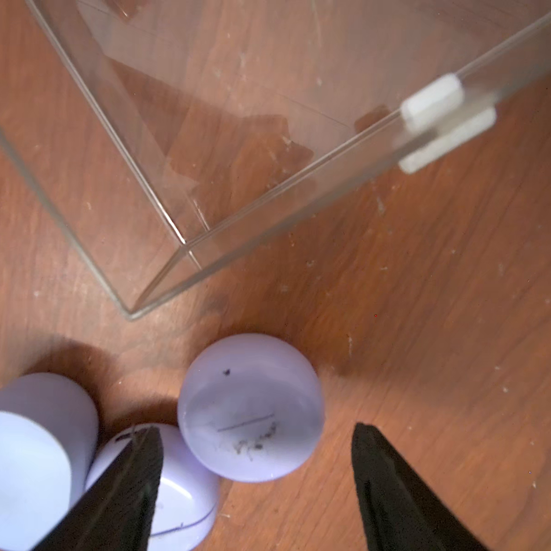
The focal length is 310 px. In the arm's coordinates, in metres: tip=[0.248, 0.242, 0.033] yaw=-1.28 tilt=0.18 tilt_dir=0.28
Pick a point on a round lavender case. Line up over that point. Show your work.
Round lavender case: at (251, 405)
Spot straight below the gripper: (262, 446)
Offset right in the image ≈ -0.003 m
Offset up in the image ≈ 0.012 m
Image right, in the arm's axes = (cos(yaw), sin(yaw)) = (cos(-1.28), sin(-1.28)) = (0.287, -0.958)
Image up, in the arm's axes = (-sin(yaw), cos(yaw)) = (0.958, 0.287)
Move = offset right × image right + offset up × image up = -0.003 × (0.287, -0.958) + 0.012 × (0.958, 0.287) = (0.011, 0.006) m
New position = tip + move = (0.248, 0.242) + (0.011, 0.006) = (0.259, 0.248) m
Length of the move = √(0.011² + 0.006²) = 0.013 m
Already lined up (within 0.02 m)? 0.013 < 0.02, so yes
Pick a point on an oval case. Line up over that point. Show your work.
Oval case: at (19, 457)
Spot straight below the gripper: (262, 446)
Offset right in the image ≈ -0.077 m
Offset up in the image ≈ -0.006 m
Image right, in the arm's axes = (cos(yaw), sin(yaw)) = (cos(-1.28), sin(-1.28)) = (0.287, -0.958)
Image up, in the arm's axes = (-sin(yaw), cos(yaw)) = (0.958, 0.287)
Move = offset right × image right + offset up × image up = -0.077 × (0.287, -0.958) + (-0.006) × (0.958, 0.287) = (-0.028, 0.072) m
New position = tip + move = (0.248, 0.242) + (-0.028, 0.072) = (0.220, 0.314) m
Length of the move = √((-0.028)² + 0.072²) = 0.077 m
Already lined up (within 0.02 m)? 0.077 ≥ 0.02, so no
